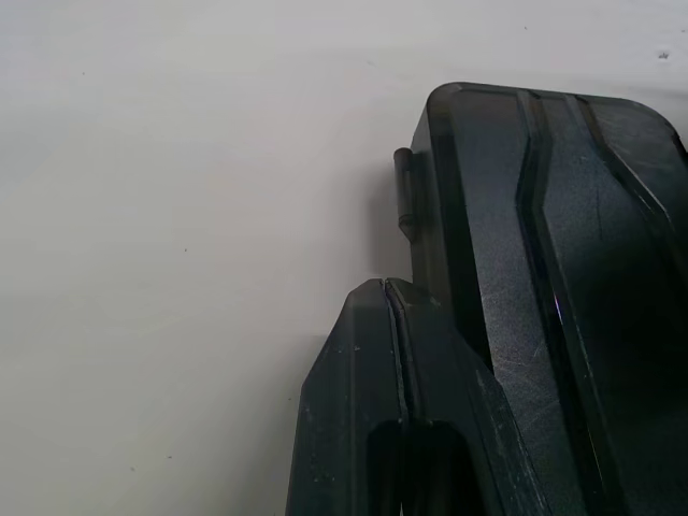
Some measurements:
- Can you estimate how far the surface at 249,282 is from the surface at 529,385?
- approximately 6.7cm
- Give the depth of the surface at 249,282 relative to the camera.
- approximately 10.7cm
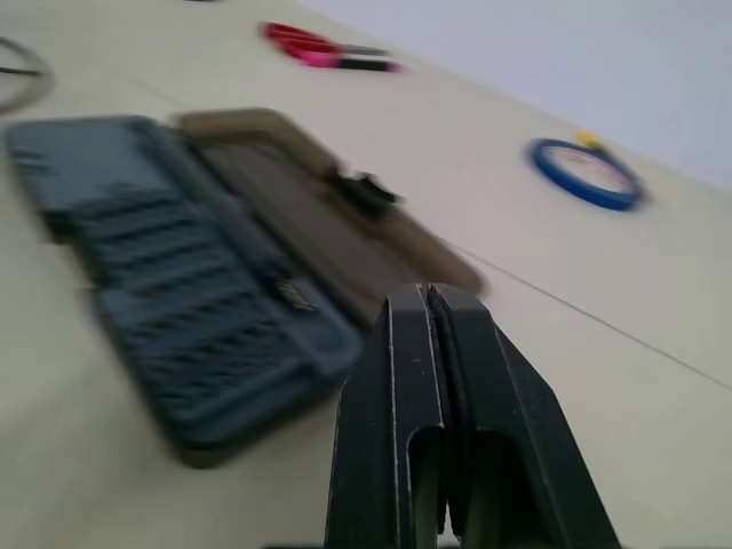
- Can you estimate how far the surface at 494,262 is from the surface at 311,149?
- approximately 14.7cm
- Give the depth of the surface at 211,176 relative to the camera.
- approximately 23.7cm
